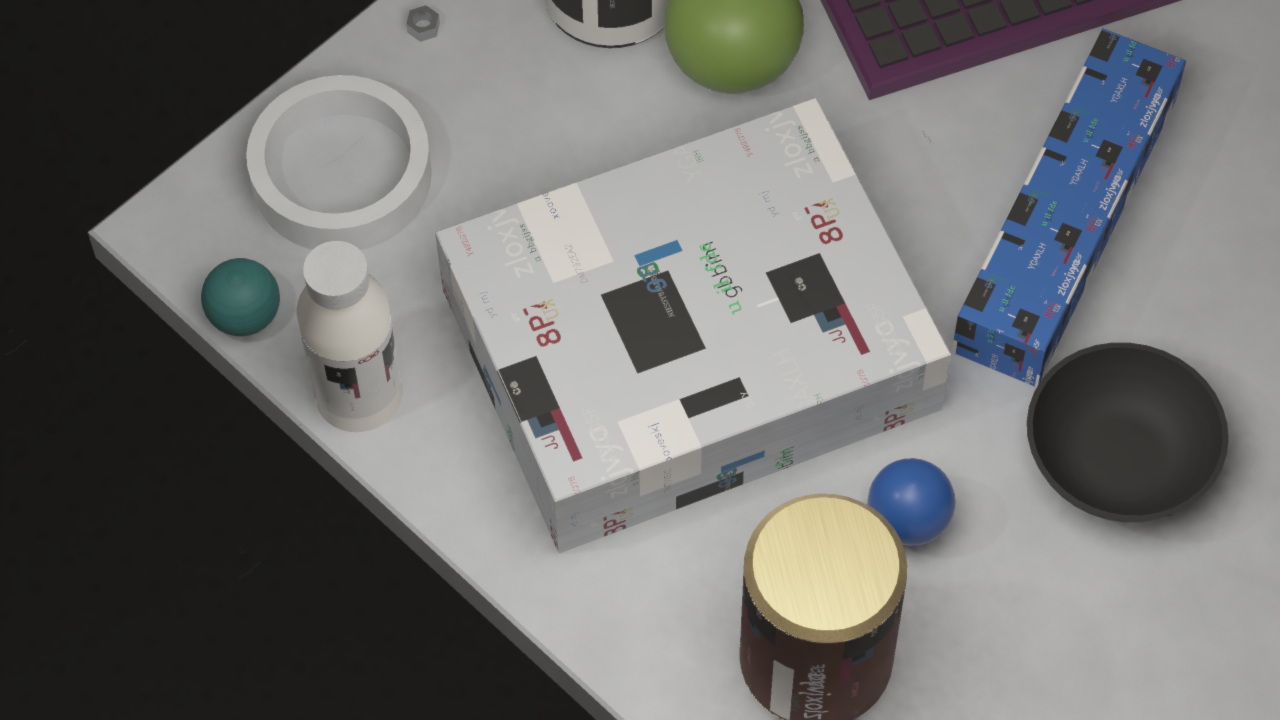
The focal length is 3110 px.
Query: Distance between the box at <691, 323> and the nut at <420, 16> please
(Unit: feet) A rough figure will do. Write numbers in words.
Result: one foot
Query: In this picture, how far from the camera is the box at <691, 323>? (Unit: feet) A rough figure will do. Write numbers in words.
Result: five feet
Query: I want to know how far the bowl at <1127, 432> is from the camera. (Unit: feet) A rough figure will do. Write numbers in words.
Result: five feet
